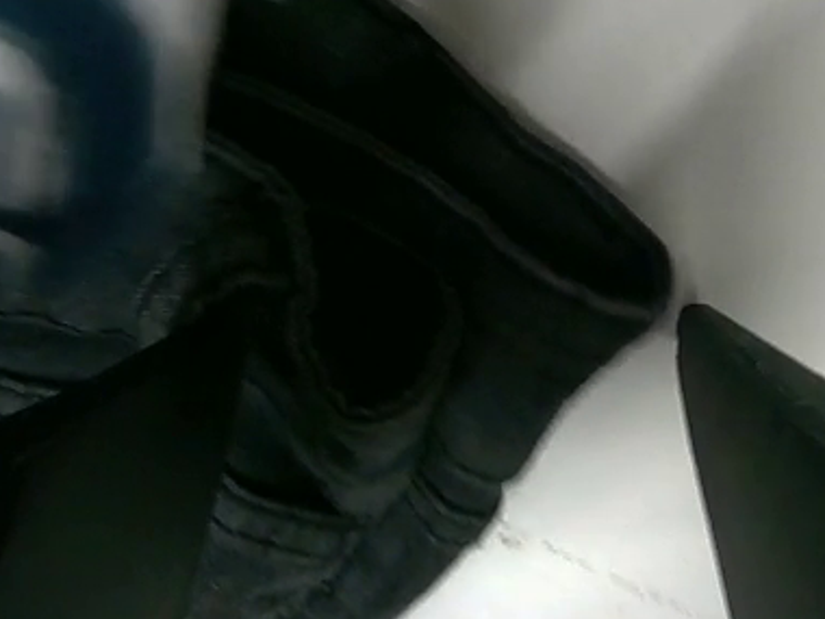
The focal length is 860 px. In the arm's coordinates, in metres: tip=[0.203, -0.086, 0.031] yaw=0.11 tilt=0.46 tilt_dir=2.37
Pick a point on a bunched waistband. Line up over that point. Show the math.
Bunched waistband: pixel (376, 342)
Where the gripper would land: (483, 282)
Gap right in the image ≈ -0.021 m
Gap up in the image ≈ -0.015 m
Image right, in the arm's axes = (cos(yaw), sin(yaw)) = (cos(0.11), sin(0.11)) = (0.994, 0.110)
Image up, in the arm's axes = (-sin(yaw), cos(yaw)) = (-0.110, 0.994)
Move = gap right × image right + gap up × image up = -0.021 × (0.994, 0.110) + (-0.015) × (-0.110, 0.994) = (-0.019, -0.017) m
New position = tip + move = (0.203, -0.086) + (-0.019, -0.017) = (0.184, -0.103) m
Distance to move = √((-0.019)² + (-0.017)²) = 0.025 m
Lined up to begin with (within 0.02 m)? 0.025 ≥ 0.02, so no
